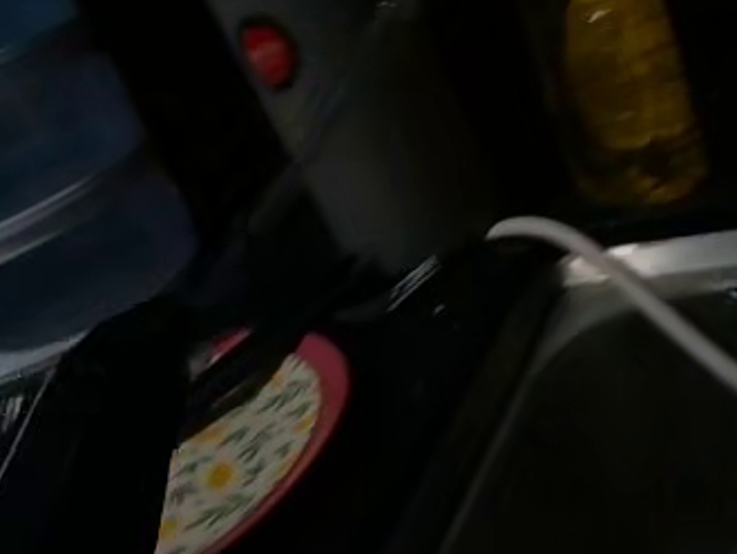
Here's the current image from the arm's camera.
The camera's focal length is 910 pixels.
### Give me the range from the camera to the surface at (586, 115). A rough figure will do.
507 millimeters

### What's the depth to the surface at (54, 318)? A rough figure will do.
629 millimeters

### please estimate depth for the surface at (175, 237)
A rough figure will do.
680 millimeters

### Estimate depth: the surface at (429, 86). A rough figure will do.
498 millimeters

### Give me the depth of the surface at (693, 414). A rough figure will do.
466 millimeters

### Check whether the surface at (624, 548) lies at a greater depth than the surface at (123, 195).
no

